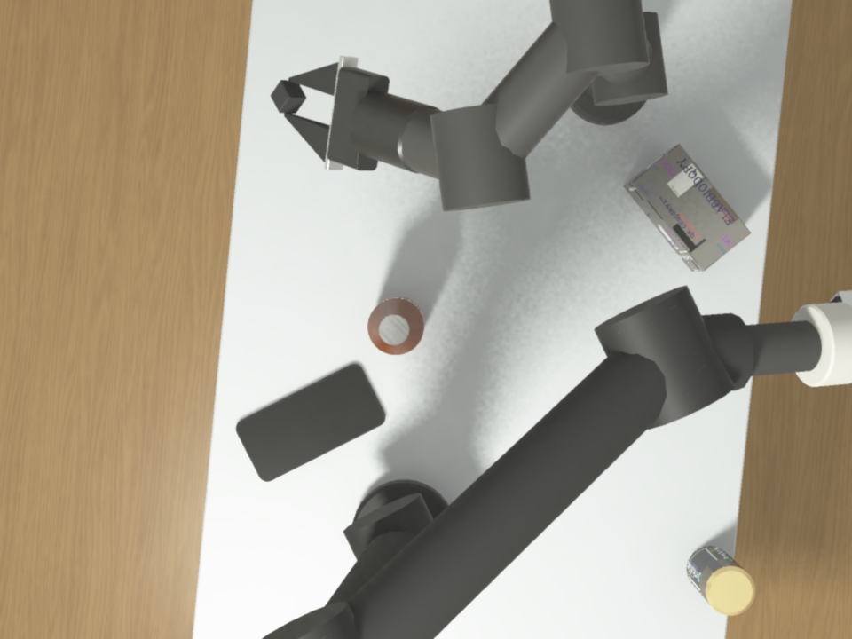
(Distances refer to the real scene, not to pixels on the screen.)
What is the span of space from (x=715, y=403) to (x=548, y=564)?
267 millimetres

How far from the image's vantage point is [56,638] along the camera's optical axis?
2523 millimetres

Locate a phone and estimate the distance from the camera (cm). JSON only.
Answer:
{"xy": [311, 422], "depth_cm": 180.9}

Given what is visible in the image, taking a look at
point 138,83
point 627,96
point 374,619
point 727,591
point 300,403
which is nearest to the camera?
point 374,619

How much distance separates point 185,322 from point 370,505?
32.09 inches

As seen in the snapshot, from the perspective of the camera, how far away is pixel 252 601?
182.4 cm

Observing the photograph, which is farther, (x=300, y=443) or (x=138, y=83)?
(x=138, y=83)

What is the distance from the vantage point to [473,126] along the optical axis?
51.82 inches

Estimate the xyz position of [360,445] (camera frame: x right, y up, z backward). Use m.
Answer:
(-0.075, -0.145, -1.818)

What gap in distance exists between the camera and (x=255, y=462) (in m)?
1.811

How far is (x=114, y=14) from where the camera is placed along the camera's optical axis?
2493 mm

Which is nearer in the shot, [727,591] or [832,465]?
[727,591]

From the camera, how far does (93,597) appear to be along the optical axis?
2.521 m

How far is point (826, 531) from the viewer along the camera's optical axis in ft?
8.257

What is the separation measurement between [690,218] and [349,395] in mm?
432

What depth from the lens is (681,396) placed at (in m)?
1.364

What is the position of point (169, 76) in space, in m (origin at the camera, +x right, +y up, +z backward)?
(-0.403, 0.382, -2.496)

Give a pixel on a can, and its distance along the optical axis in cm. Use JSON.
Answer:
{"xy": [721, 580], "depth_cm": 168.8}

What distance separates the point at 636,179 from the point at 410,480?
0.425 m
